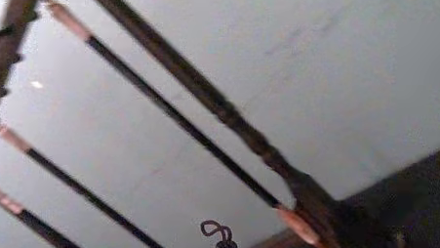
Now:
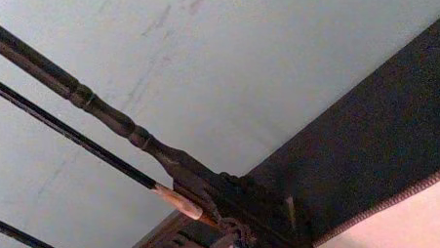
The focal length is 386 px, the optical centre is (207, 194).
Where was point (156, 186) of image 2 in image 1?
[278, 204]
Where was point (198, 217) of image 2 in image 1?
[313, 241]
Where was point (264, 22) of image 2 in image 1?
[396, 52]
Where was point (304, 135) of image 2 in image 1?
[417, 170]
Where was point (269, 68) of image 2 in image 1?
[391, 98]
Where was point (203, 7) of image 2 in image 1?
[335, 32]
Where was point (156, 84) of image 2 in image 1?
[271, 101]
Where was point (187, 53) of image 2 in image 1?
[309, 74]
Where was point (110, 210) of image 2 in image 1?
[199, 213]
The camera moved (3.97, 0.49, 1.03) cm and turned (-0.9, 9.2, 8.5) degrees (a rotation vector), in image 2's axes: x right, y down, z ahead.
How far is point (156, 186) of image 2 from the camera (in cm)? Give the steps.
Same point in image 1: (278, 204)
Lens distortion: small
Without the rotation = (278, 204) rotated by (0.9, -9.2, -8.5) degrees = (216, 192)
Parallax in x = 216 − 156 = 60 px
Pixels from centre = 216 − 207 = 9 px
Depth = (focal length × move right − pixels from centre × move ahead) / parallax = (386 × 3.97 − 9 × 1.03) / 60 = (1532.42 − 9.27) / 60 = 1523.15 / 60 = 25.4 cm
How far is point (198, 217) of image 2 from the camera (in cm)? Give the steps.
Same point in image 1: (313, 241)
Lens distortion: small
Without the rotation = (313, 241) rotated by (0.9, -9.2, -8.5) degrees = (254, 222)
Parallax in x = 254 − 198 = 56 px
Pixels from centre = 254 − 207 = 47 px
Depth = (focal length × move right − pixels from centre × move ahead) / parallax = (386 × 3.97 − 47 × 1.03) / 56 = (1532.42 − 48.41) / 56 = 1484.01 / 56 = 26.5 cm
